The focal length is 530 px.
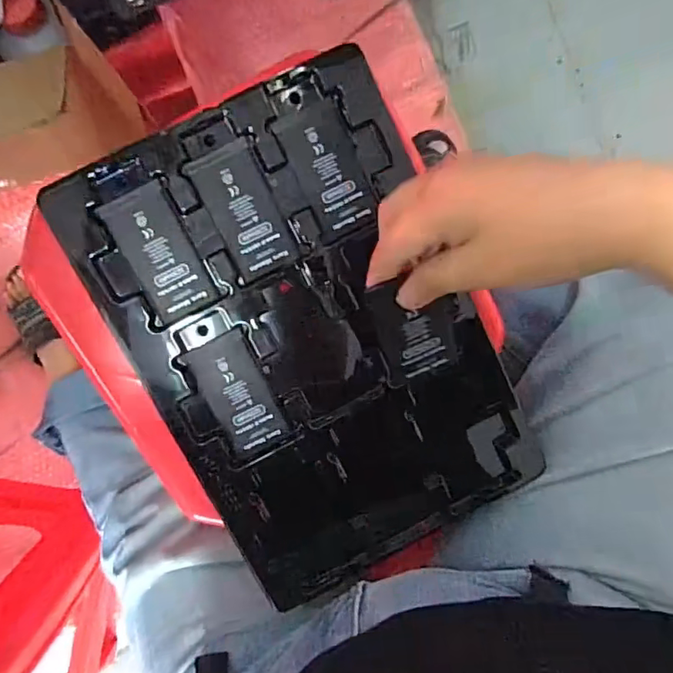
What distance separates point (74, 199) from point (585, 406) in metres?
0.40

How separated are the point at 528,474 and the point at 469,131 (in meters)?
0.69

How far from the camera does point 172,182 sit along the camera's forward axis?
344 millimetres

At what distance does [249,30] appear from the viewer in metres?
0.78

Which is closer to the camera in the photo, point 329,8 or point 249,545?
point 249,545

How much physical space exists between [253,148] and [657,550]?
1.255ft

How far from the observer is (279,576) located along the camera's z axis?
387mm

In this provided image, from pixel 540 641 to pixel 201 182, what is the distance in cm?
34.1

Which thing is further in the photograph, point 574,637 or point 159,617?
point 159,617

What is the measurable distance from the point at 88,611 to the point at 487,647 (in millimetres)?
680

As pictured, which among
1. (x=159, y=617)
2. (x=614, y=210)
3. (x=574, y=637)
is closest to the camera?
(x=614, y=210)

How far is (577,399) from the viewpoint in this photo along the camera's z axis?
1.405 feet

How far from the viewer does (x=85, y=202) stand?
33.7 cm

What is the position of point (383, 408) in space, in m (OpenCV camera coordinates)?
(0.033, 0.051, 0.380)

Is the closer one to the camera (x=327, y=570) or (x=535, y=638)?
(x=535, y=638)

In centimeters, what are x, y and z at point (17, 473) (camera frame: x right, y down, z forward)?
(-50.3, 21.5, 84.2)

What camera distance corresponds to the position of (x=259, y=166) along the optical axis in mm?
349

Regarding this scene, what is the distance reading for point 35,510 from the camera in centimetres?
72.0

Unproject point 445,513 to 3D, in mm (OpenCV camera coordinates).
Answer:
(80, 131, 393)

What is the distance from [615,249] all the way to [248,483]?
0.909 feet

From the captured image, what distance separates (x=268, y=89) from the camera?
1.122 ft

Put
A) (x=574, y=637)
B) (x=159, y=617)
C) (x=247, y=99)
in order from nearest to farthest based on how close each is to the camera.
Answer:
(x=574, y=637) → (x=247, y=99) → (x=159, y=617)

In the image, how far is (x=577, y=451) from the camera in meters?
0.41
